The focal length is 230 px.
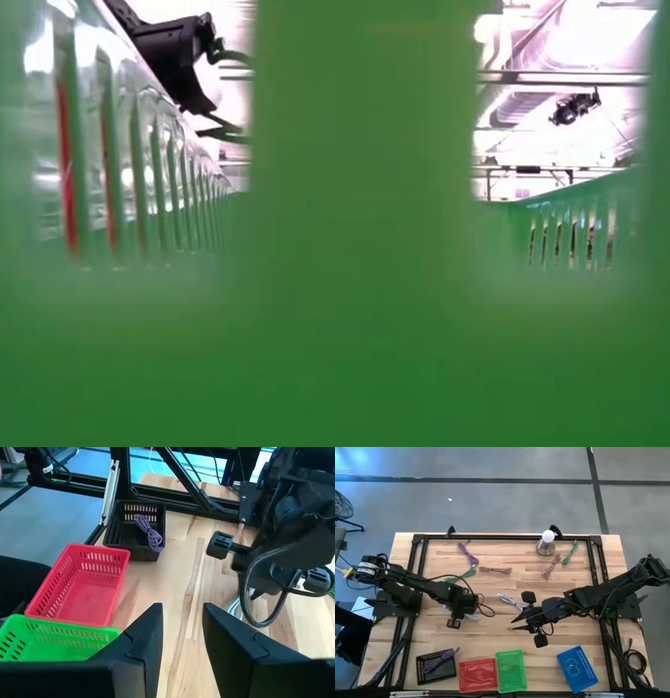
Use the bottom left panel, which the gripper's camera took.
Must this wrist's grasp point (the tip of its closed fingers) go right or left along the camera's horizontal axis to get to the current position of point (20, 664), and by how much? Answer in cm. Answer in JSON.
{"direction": "left", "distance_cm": 3.2}

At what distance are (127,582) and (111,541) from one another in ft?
0.314

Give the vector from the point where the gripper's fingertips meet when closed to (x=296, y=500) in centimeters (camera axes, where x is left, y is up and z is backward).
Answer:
(-12.5, 9.3, -12.6)

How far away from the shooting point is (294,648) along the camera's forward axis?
35.5 cm

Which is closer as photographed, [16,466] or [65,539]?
[65,539]

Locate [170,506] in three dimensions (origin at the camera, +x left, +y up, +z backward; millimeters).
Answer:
(-8, 170, -585)

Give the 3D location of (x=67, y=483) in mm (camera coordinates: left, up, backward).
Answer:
(280, 249, -625)

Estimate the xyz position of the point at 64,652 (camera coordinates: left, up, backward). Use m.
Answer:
(0.150, -0.117, -0.326)

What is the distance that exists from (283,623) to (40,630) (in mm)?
381

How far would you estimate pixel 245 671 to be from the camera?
63mm

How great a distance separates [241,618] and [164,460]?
373mm

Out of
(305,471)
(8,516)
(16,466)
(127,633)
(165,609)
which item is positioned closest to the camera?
(127,633)

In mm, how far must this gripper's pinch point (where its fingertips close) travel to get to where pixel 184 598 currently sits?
300

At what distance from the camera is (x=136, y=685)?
0.051 m

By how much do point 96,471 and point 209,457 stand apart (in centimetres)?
206.3

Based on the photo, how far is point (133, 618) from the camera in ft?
1.225

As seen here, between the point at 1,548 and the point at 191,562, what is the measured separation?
1701 mm

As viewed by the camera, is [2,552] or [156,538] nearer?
[156,538]

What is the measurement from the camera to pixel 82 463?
2.652 metres

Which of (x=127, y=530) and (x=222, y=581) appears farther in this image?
(x=127, y=530)

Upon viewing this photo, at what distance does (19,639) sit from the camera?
1.009 ft

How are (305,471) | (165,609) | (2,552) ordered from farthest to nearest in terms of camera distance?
(2,552), (165,609), (305,471)

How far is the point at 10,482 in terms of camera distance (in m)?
2.212

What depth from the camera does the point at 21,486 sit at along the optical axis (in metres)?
2.203

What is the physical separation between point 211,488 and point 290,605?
419 mm

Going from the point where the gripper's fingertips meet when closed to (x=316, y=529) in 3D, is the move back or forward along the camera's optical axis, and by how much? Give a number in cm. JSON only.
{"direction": "forward", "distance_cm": 10.7}

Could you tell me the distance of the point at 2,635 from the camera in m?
0.279
